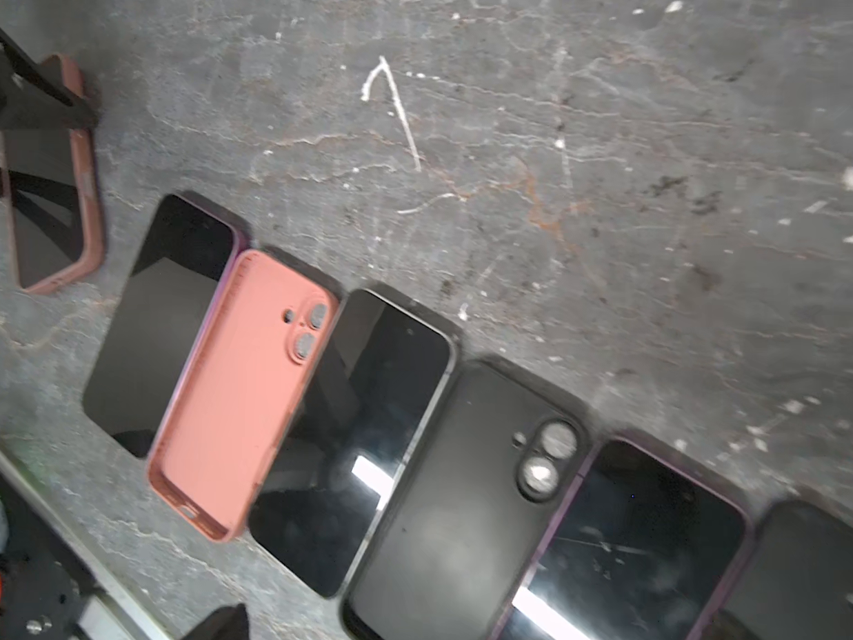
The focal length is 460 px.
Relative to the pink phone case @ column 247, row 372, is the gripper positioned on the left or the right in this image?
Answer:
Right
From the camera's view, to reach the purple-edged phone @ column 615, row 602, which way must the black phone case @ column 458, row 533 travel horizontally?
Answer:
Right
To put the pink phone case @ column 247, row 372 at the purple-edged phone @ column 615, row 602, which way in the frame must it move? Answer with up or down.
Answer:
Down
